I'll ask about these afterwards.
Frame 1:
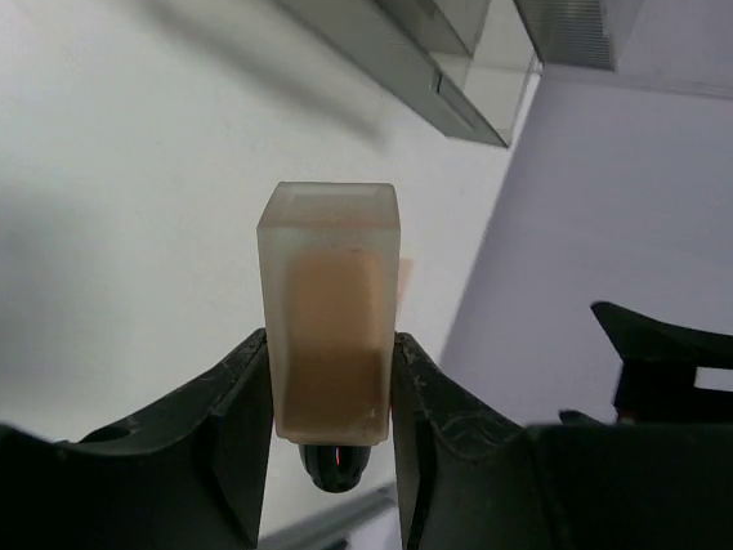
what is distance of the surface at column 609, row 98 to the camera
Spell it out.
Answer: Eighty-two centimetres.
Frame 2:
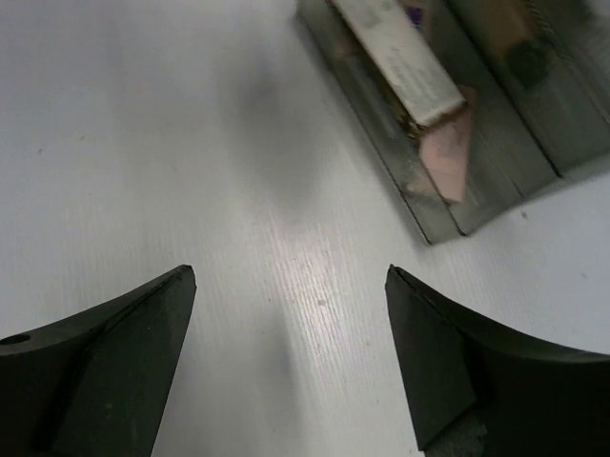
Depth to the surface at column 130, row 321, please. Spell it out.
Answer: Ten centimetres.
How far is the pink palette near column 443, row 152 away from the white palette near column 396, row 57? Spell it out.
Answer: Nine centimetres.
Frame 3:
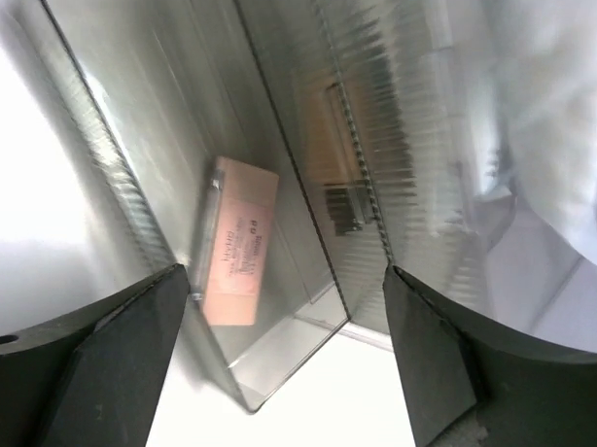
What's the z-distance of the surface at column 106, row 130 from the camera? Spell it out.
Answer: Twenty-one centimetres.
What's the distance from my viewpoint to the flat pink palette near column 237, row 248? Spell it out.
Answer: Twenty-five centimetres.
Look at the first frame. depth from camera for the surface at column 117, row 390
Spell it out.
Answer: Twenty-six centimetres.
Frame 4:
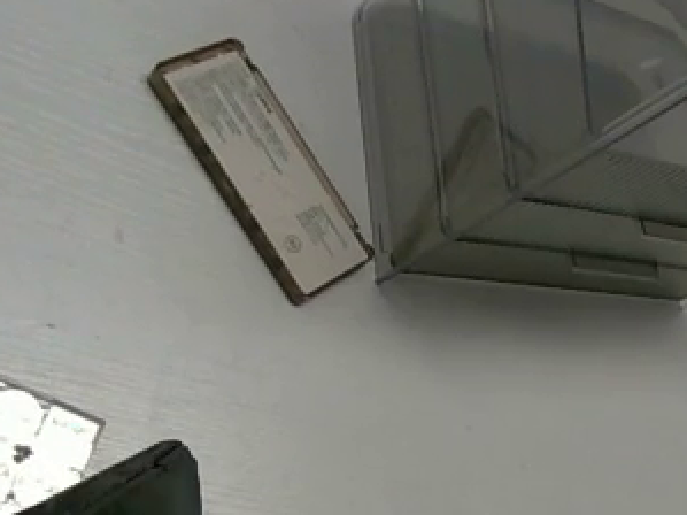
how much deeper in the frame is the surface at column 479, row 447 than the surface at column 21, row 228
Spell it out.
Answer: Eight centimetres.
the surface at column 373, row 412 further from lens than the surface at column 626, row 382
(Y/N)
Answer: N.
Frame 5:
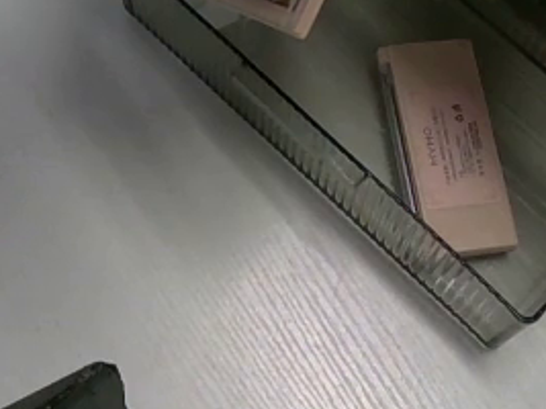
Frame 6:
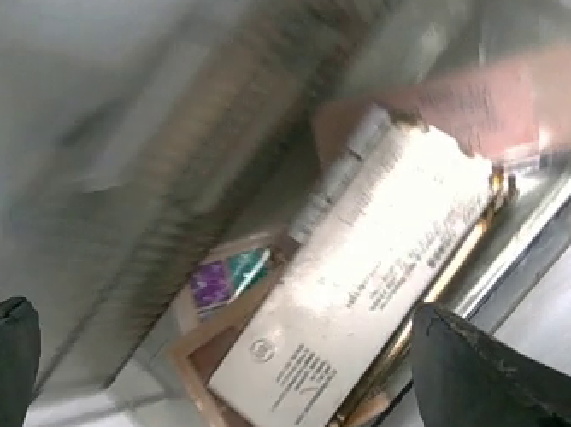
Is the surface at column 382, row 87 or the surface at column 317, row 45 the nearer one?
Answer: The surface at column 317, row 45.
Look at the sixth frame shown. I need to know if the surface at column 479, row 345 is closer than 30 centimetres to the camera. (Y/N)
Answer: Y.
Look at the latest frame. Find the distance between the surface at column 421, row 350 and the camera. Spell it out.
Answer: Fourteen centimetres.
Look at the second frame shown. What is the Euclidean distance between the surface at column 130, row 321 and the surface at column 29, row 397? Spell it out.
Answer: Three centimetres.
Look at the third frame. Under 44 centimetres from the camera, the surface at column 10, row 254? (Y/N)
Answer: Y.
